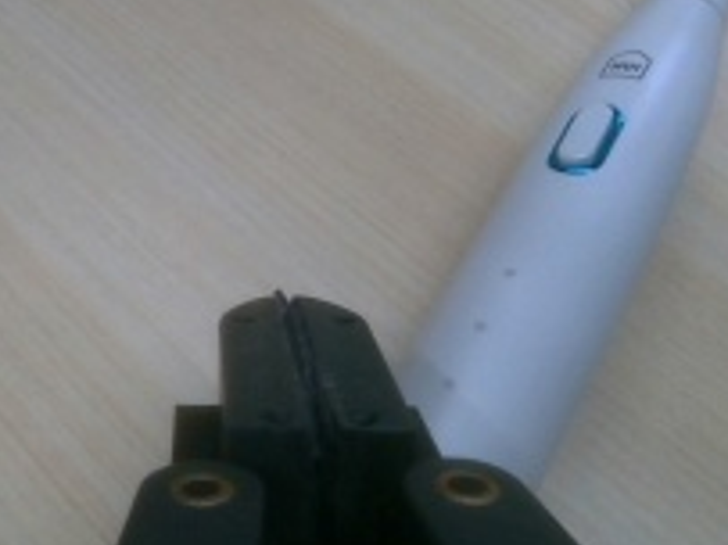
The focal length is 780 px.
viewer distance to pixel (191, 123): 15.7 centimetres
toothbrush handle pixel: (564, 238)
depth to pixel (277, 152): 15.6 centimetres
